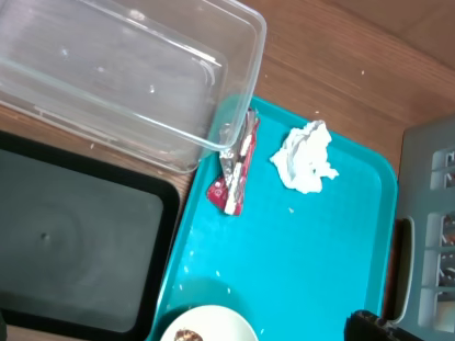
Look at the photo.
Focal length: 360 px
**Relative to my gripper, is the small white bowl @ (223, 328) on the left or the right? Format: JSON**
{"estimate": "right"}

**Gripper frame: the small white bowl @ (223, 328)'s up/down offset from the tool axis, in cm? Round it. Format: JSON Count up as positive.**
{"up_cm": -24}

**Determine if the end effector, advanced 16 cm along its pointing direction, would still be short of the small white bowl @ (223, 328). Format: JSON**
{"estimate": true}

